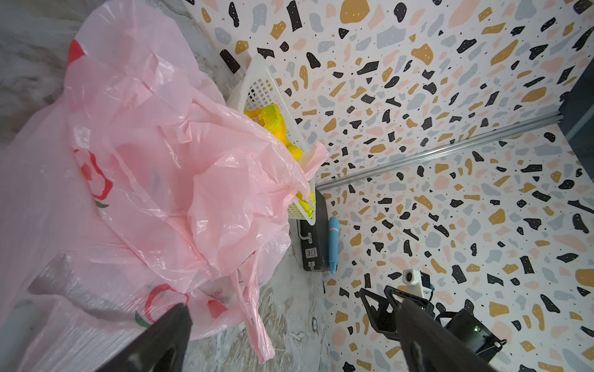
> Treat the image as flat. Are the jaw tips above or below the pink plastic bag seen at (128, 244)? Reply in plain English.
In the image, the jaw tips are below the pink plastic bag seen at (128, 244).
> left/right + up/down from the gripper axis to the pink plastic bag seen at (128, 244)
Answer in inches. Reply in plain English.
It's 7.1 in left and 2.4 in down in the gripper's frame.
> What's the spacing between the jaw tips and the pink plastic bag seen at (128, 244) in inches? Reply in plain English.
Looks like 8.8 in.
